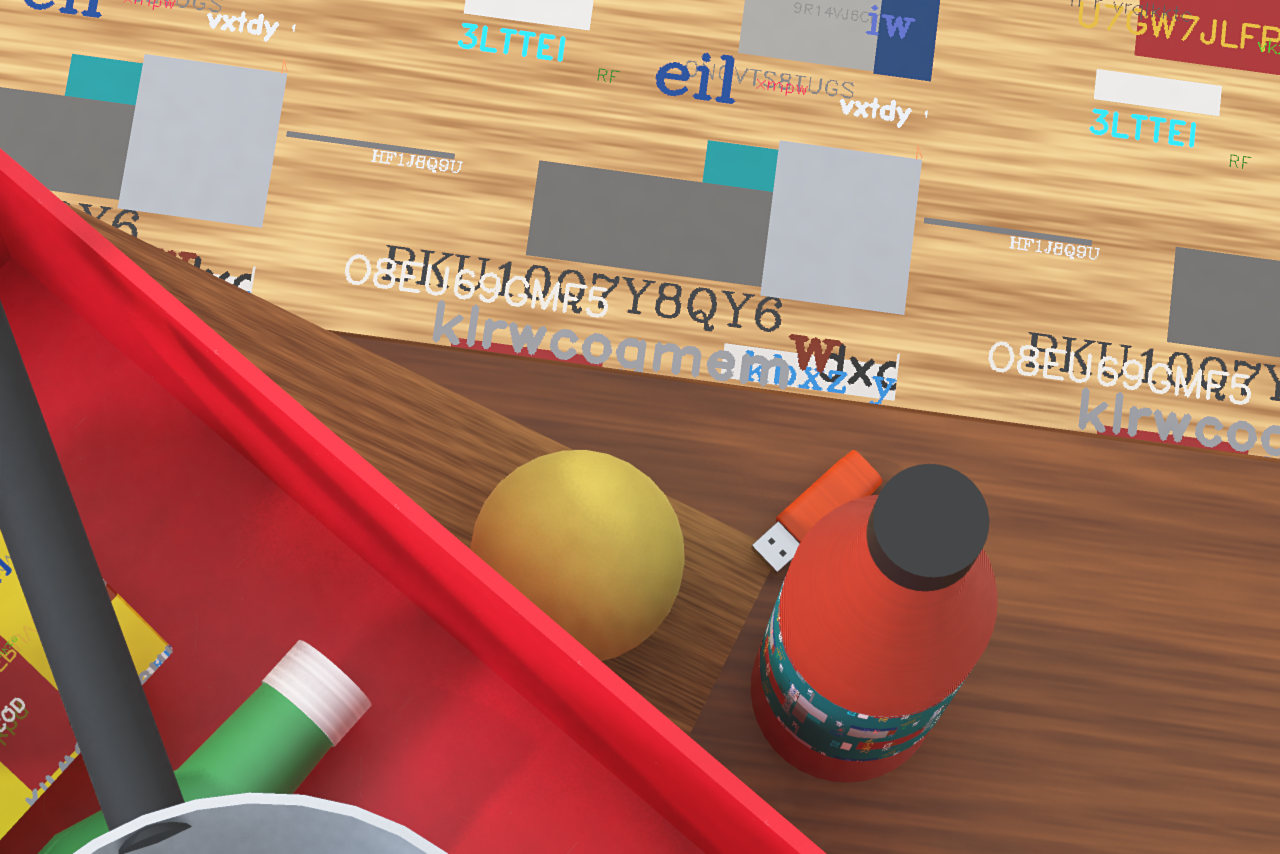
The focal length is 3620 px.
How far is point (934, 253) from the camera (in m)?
1.842
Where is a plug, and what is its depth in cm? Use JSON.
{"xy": [813, 506], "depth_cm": 115.8}
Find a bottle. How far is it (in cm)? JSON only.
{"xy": [876, 626], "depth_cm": 98.2}
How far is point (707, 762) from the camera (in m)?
1.023
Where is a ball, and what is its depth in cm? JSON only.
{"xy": [586, 546], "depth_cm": 109.2}
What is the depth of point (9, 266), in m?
1.173
